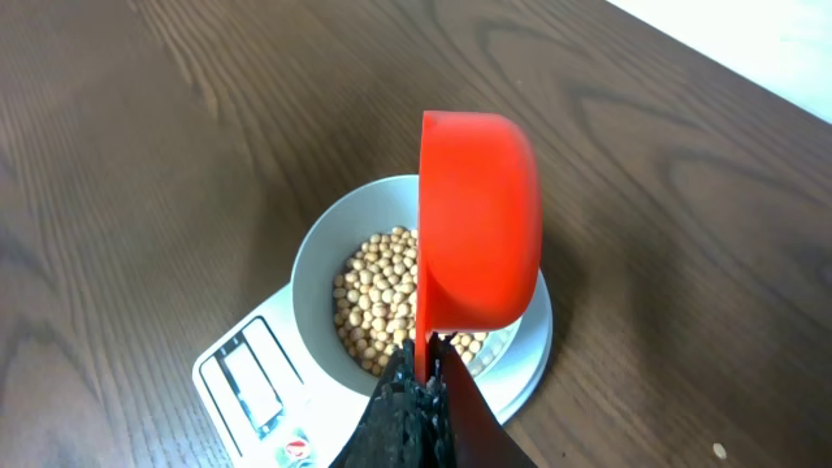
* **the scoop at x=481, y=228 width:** 27 mm
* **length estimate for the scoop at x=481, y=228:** 53 mm
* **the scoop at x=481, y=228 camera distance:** 90 mm
